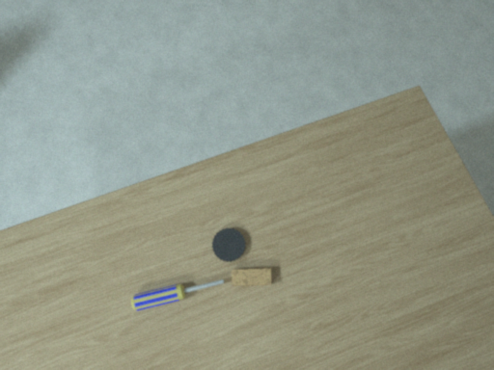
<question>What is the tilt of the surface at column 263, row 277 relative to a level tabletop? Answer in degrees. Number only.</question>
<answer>0</answer>
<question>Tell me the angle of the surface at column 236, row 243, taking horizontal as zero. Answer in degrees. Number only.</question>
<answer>0</answer>
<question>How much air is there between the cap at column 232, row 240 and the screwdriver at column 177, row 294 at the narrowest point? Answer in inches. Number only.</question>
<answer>1.1</answer>
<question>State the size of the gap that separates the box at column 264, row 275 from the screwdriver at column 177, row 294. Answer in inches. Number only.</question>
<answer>0.5</answer>
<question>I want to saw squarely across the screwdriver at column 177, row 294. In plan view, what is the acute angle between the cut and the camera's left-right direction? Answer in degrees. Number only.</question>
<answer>76</answer>
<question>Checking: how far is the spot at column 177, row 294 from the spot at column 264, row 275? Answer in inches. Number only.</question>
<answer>5.3</answer>
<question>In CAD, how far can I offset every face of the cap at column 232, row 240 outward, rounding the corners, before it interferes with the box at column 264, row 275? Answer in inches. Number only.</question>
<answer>0.5</answer>
